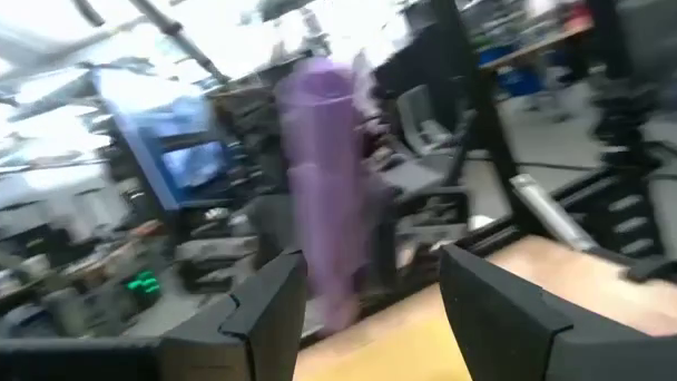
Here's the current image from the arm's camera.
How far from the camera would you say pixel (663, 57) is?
I'd estimate 232.4 cm.
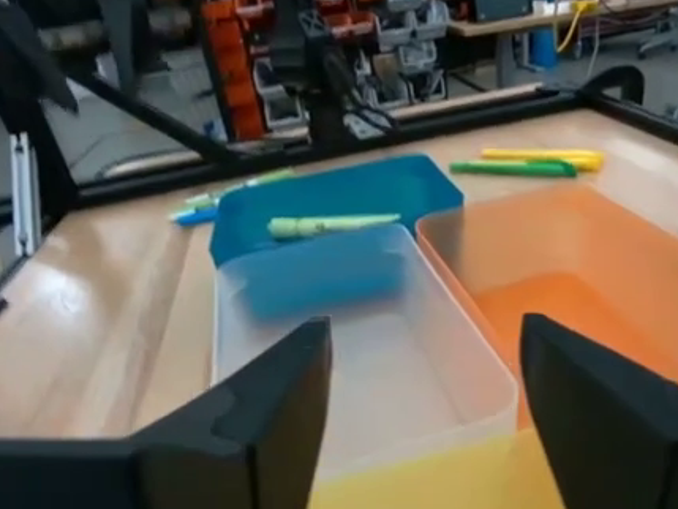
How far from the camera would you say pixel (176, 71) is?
I'd estimate 264.3 cm.
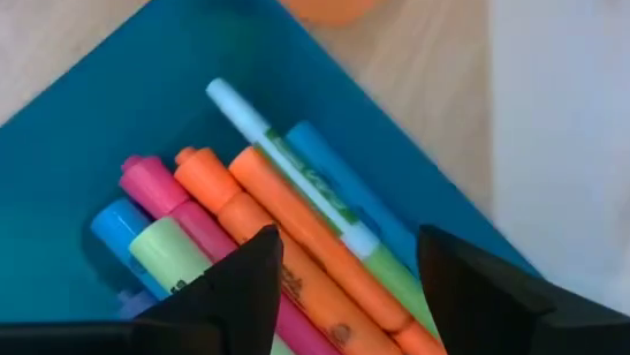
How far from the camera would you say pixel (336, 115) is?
I'd estimate 16.5 cm.
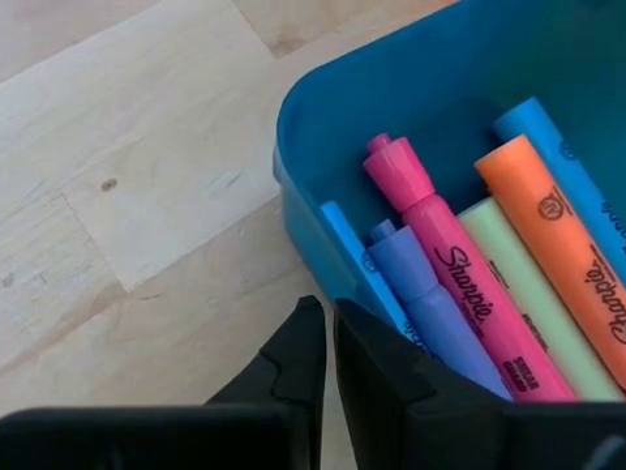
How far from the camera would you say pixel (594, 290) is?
I'd estimate 14.1 cm.
